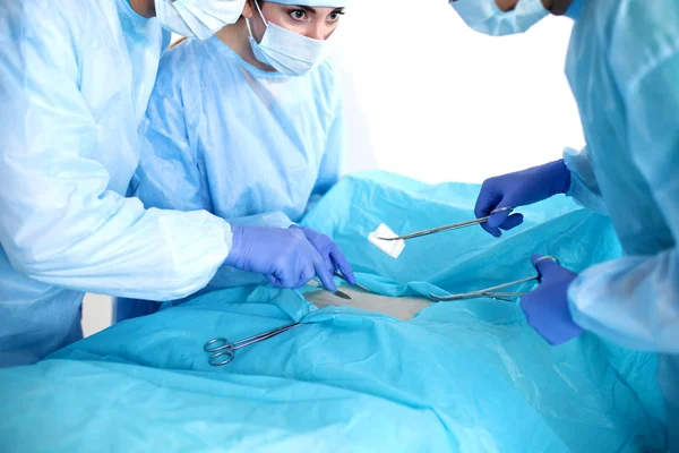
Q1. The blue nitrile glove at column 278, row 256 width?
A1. Roughly 8 cm.

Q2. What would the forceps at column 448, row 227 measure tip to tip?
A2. Roughly 22 cm.

